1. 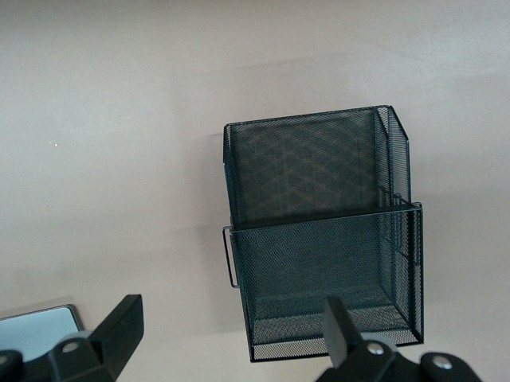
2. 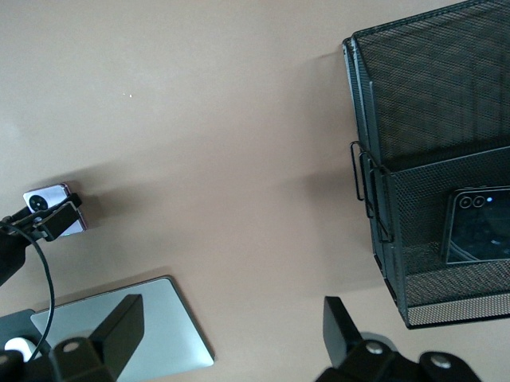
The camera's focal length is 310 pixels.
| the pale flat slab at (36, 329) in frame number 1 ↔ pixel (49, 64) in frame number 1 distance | 0.491 metres |
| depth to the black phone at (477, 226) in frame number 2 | 0.320 metres |
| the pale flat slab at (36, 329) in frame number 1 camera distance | 0.588 metres |
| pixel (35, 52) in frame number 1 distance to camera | 0.492 metres |
